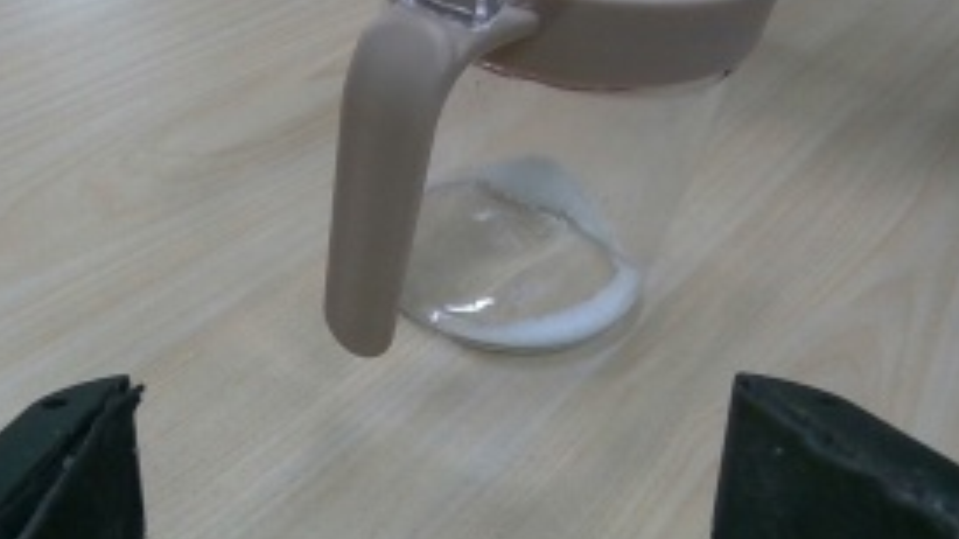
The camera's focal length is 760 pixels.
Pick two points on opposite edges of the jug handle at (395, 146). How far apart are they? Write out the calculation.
Physical span: about 6.0 cm
Opposite edges: (325, 297), (454, 21)
Apparent span = sqrt((454 - 325)^2 + (297 - 21)^2) = 305 px
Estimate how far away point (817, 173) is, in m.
0.266
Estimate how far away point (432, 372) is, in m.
0.194
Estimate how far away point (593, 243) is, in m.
0.177
